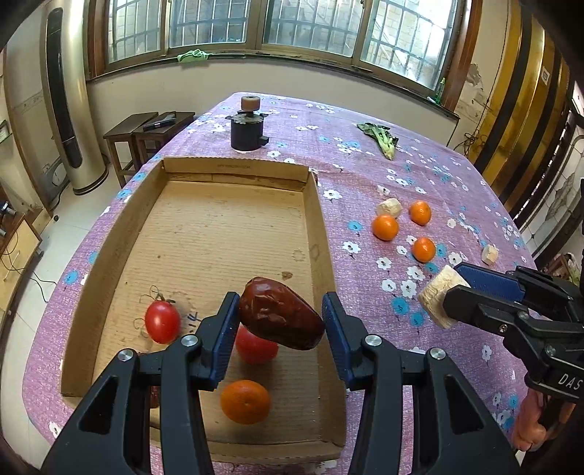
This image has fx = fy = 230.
A straight line from the orange at x=245, y=401 to the dark cylindrical gadget at x=247, y=128 would be 36.6 cm long.
Of the orange at x=245, y=401 and the box at x=314, y=205, the more distant from the viewpoint is the box.
In this photo, of the tomato at x=162, y=322 and the dark cylindrical gadget at x=247, y=128, the one closer to the camera is the tomato.
The straight-line distance between the tomato at x=162, y=322 and the wrinkled red date at x=280, y=319 is 9.7 cm.
In camera coordinates, the wrinkled red date at x=280, y=319 has a depth of 10.1 cm.
Measured from the camera, the farther of pixel x=145, y=69 and pixel x=335, y=215 is pixel x=145, y=69.
Of pixel x=314, y=132 and pixel x=164, y=77, the shallower in depth is pixel x=314, y=132.
Taking depth into account, pixel x=145, y=69 and the box at x=314, y=205 are 163.9 cm apart.
